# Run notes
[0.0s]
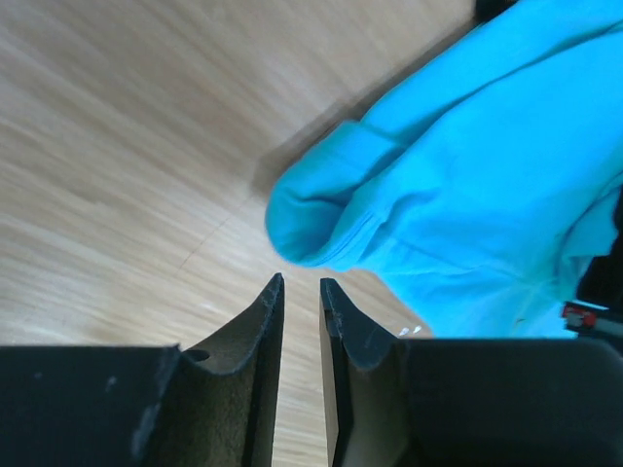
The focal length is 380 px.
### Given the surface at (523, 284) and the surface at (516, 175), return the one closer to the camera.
The nearer one is the surface at (516, 175).

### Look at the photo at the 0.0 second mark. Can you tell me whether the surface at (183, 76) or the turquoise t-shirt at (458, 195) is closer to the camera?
Pretty sure it's the surface at (183, 76).

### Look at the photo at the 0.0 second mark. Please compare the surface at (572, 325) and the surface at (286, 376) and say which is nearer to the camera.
Going with the surface at (572, 325).

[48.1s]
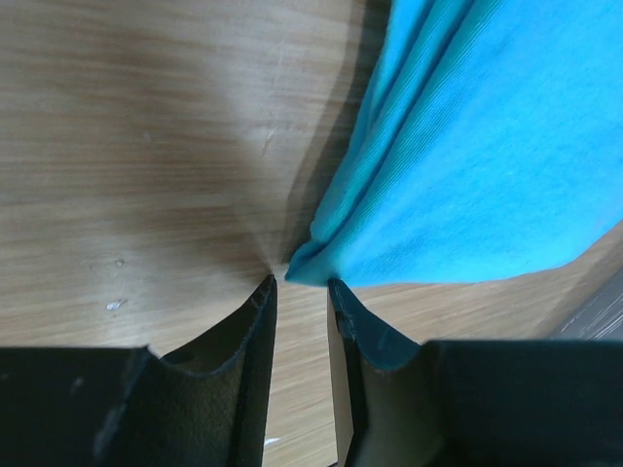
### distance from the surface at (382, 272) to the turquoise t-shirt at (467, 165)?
Straight line: 4.9 cm.

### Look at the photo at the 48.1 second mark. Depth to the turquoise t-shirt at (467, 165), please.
Estimated at 12.4 cm.

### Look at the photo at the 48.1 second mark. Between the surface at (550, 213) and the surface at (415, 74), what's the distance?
About 10.7 cm.

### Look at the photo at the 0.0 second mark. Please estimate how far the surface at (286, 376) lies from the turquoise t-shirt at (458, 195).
Around 16.0 cm, point to point.

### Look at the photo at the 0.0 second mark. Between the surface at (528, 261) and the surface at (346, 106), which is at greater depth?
Farther: the surface at (528, 261)

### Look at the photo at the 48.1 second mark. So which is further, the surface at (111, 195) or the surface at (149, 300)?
My answer is the surface at (149, 300).

